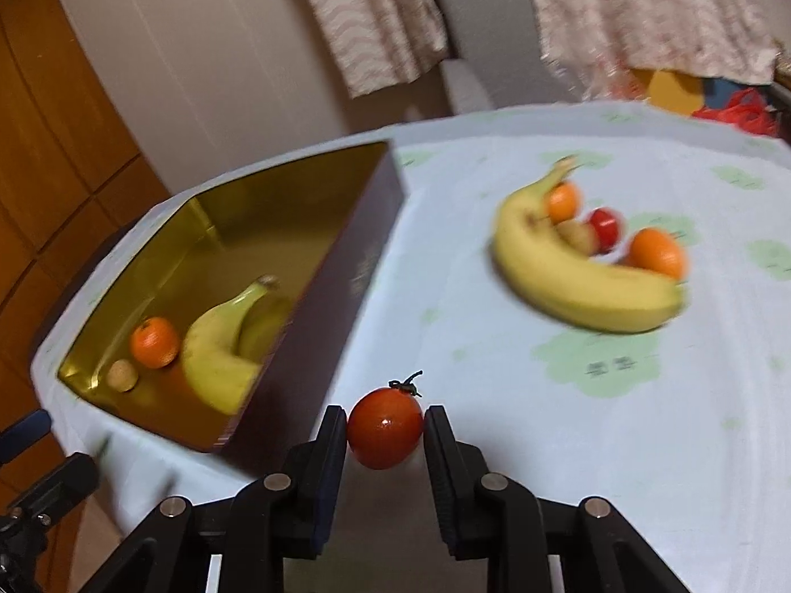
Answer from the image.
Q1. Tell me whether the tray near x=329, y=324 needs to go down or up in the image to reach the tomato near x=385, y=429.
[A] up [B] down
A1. B

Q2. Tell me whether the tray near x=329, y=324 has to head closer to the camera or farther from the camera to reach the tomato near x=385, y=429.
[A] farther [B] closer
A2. B

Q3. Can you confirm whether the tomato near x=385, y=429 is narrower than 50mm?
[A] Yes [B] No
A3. A

